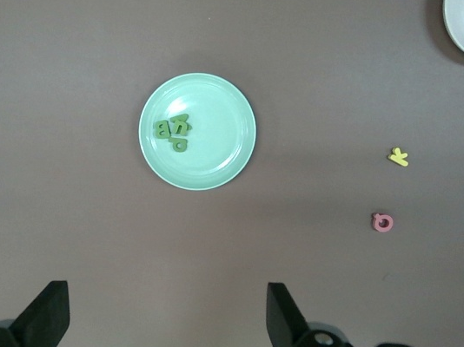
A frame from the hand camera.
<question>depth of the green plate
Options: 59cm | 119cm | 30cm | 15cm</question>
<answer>59cm</answer>
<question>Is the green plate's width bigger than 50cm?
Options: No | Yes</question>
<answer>No</answer>
